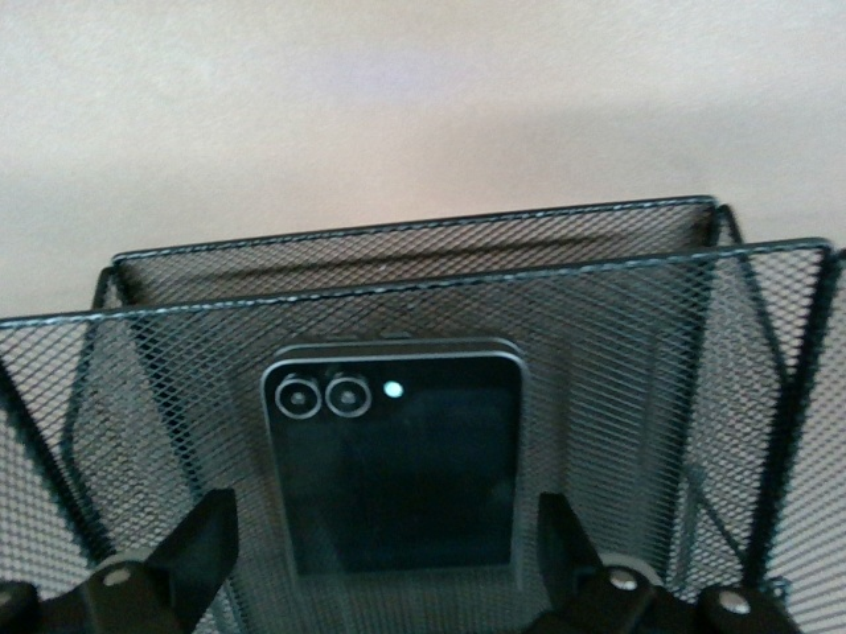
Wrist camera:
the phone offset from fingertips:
right: 0 cm / up: 3 cm / back: 2 cm
